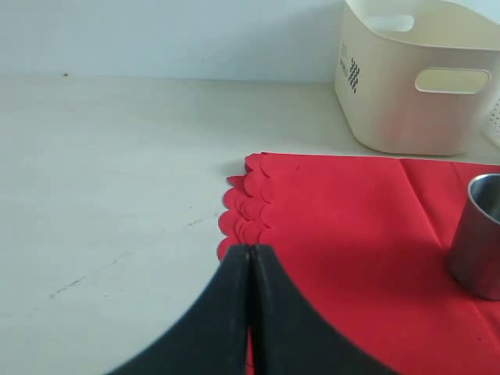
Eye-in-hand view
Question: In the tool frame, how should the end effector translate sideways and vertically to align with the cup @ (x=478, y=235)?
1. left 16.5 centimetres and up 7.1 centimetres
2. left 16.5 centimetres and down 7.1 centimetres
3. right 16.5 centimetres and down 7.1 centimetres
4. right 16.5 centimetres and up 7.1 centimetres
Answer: 3. right 16.5 centimetres and down 7.1 centimetres

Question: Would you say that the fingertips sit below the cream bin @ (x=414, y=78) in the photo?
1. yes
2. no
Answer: 1. yes

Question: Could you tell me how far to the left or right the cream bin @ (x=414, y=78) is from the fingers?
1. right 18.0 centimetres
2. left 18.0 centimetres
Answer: 1. right 18.0 centimetres

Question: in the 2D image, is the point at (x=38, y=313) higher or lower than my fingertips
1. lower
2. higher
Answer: 1. lower

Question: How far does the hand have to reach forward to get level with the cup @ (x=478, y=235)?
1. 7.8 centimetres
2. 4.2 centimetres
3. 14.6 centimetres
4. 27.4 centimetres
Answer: 3. 14.6 centimetres

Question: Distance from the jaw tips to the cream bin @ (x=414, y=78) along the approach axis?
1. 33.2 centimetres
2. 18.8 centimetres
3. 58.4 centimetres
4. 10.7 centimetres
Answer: 1. 33.2 centimetres

